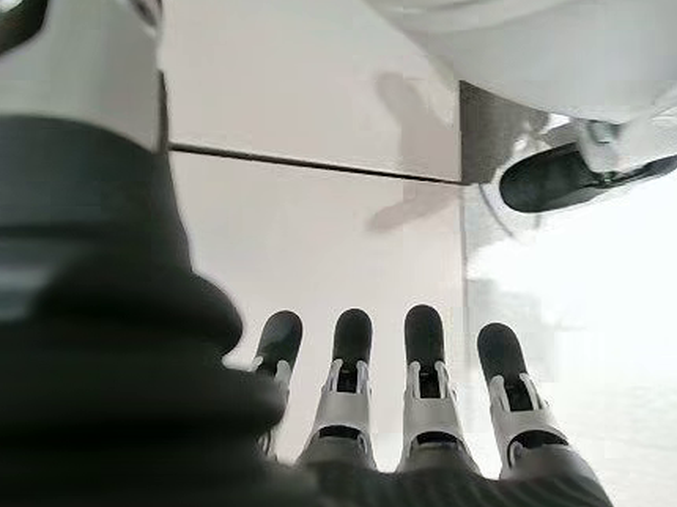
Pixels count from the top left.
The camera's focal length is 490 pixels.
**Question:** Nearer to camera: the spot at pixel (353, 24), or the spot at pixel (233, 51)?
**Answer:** The spot at pixel (233, 51), by the look of it.

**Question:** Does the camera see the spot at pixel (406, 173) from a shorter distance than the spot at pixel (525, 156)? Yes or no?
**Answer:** Yes.

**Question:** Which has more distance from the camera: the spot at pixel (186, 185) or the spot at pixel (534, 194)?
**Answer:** That's the spot at pixel (534, 194).

